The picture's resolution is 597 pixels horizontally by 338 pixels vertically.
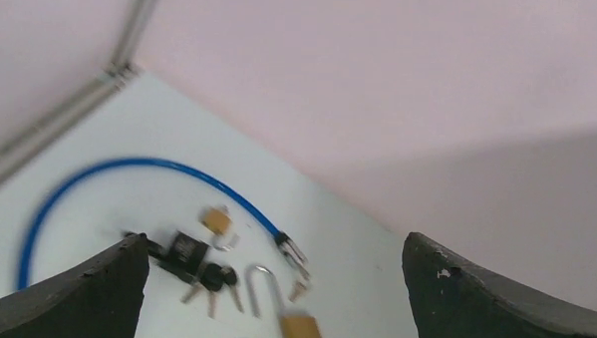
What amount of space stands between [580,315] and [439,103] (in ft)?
2.37

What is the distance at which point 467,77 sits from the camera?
28.88 inches

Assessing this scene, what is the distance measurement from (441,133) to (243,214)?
0.39 meters

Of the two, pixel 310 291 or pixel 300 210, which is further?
pixel 300 210

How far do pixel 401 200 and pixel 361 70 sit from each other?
28.4 cm

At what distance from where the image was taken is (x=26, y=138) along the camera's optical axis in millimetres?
555

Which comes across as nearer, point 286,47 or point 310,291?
point 310,291

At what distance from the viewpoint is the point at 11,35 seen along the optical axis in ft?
1.45

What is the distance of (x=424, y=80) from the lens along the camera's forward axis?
0.74 metres

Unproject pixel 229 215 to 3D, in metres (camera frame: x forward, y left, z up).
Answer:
(0.648, 0.105, -0.072)

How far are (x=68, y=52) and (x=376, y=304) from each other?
60.8cm

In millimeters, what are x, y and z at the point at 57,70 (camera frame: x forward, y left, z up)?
(591, 338, 138)

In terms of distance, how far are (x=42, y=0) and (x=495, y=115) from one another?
27.41 inches

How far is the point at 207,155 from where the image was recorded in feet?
2.35

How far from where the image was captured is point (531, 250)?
2.969 feet

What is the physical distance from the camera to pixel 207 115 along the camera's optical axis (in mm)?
798

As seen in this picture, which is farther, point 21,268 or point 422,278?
point 21,268

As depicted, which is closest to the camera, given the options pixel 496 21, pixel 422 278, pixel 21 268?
pixel 422 278

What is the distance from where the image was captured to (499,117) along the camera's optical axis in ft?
2.50

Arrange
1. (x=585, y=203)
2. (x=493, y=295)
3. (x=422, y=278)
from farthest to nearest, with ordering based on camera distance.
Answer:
(x=585, y=203) → (x=422, y=278) → (x=493, y=295)

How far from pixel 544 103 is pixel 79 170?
2.408 ft

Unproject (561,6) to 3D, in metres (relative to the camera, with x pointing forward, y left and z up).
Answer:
(0.662, -0.390, 0.241)

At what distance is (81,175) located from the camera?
531mm
